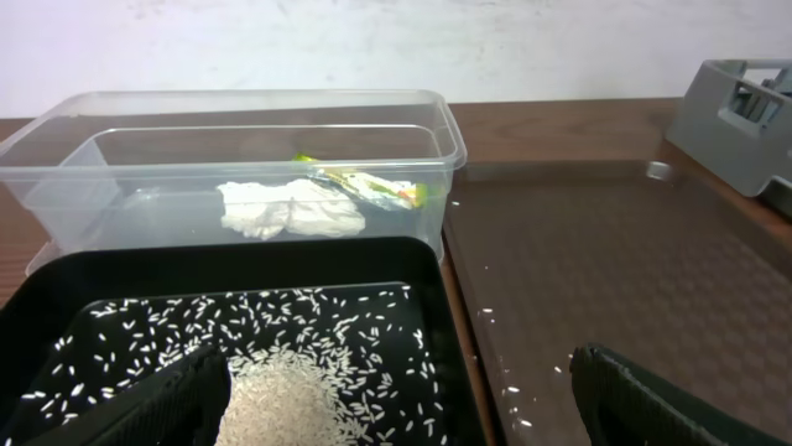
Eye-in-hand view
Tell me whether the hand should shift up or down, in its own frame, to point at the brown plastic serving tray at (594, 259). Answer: Down
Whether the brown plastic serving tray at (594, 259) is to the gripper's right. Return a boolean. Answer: True
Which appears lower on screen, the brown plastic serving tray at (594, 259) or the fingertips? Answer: The fingertips
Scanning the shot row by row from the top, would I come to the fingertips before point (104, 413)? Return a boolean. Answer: True
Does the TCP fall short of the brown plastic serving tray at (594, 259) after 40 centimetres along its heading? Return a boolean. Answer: False
